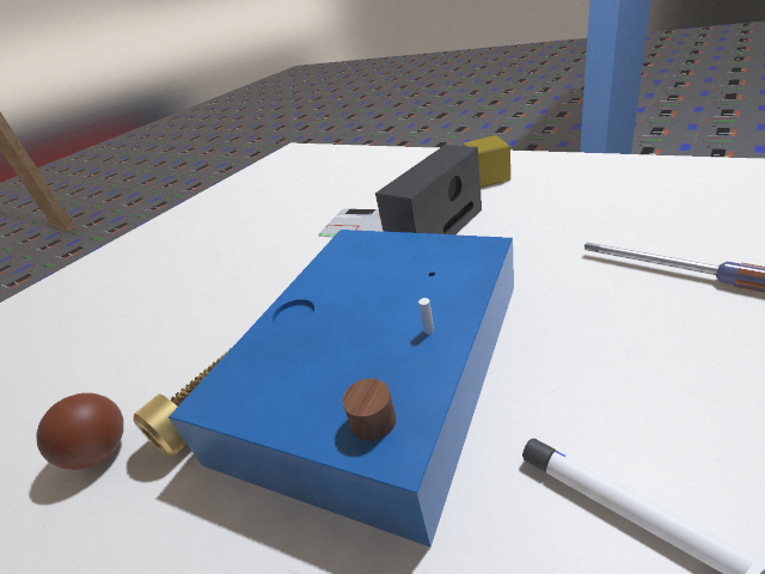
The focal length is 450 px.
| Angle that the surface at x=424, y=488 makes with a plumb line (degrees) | 2 |
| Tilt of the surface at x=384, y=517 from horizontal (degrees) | 90 |
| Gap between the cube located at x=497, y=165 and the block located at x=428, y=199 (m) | 0.038 |
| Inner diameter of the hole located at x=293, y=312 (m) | 0.025 |
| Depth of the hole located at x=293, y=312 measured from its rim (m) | 0.004 |
